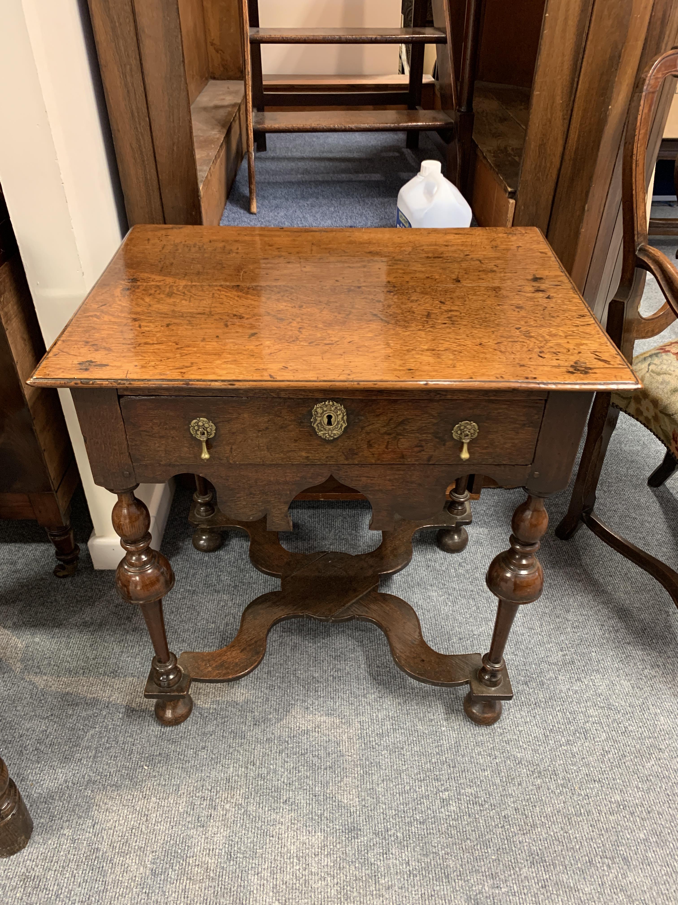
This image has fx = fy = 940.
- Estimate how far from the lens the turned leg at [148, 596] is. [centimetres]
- 149.9 centimetres
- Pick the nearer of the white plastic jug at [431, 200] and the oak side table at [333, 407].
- the oak side table
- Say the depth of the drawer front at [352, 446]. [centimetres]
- 136.5 centimetres
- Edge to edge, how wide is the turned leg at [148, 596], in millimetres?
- 70 millimetres
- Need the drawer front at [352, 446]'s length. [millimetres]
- 593 millimetres
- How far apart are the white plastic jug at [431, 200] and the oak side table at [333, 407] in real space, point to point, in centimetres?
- 66.2 centimetres
